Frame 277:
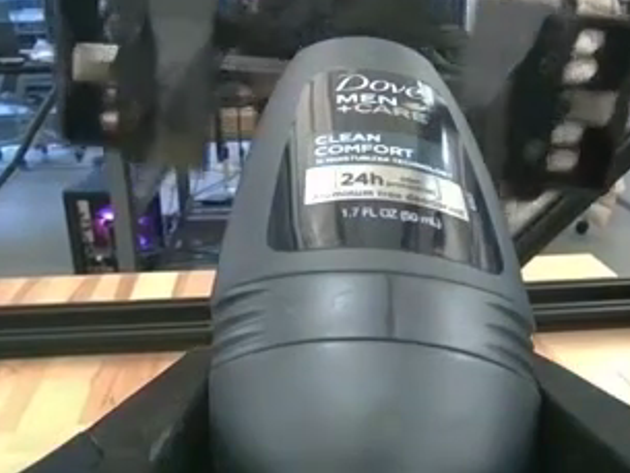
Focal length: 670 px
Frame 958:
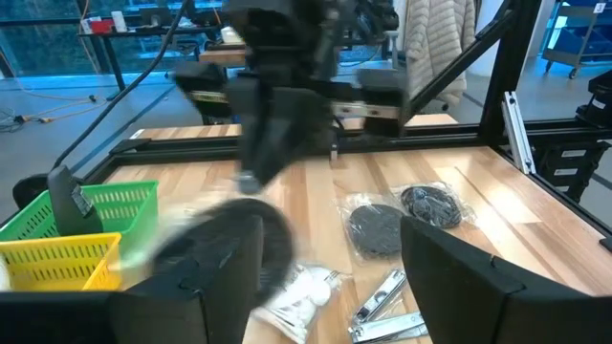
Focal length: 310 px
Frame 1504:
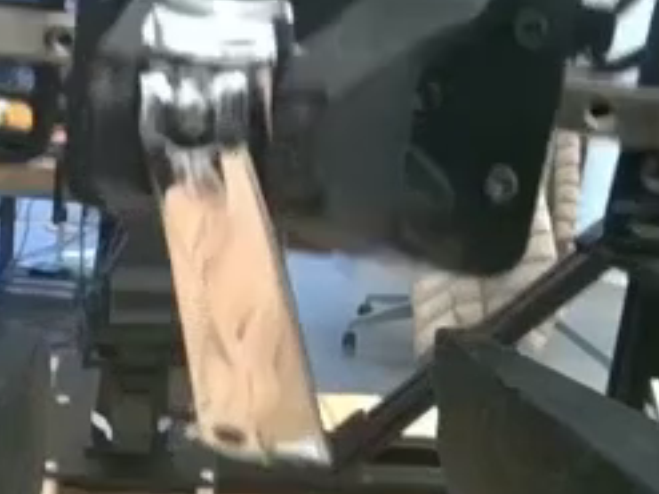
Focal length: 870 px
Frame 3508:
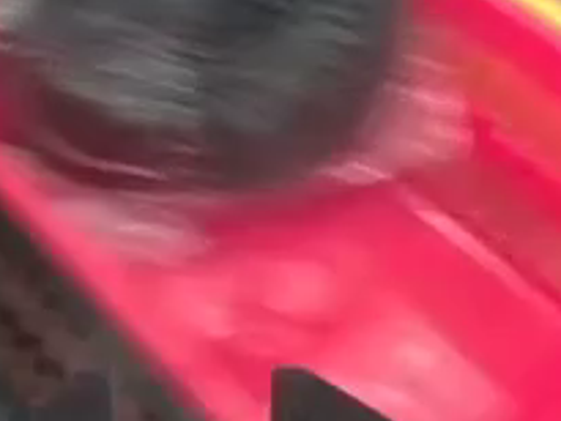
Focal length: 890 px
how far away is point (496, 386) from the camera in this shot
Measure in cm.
21.0
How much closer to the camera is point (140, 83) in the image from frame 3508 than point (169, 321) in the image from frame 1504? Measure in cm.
38.3
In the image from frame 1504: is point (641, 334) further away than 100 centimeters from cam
no
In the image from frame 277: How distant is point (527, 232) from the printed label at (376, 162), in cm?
51.9
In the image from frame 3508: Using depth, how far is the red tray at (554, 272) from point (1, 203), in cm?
13.3
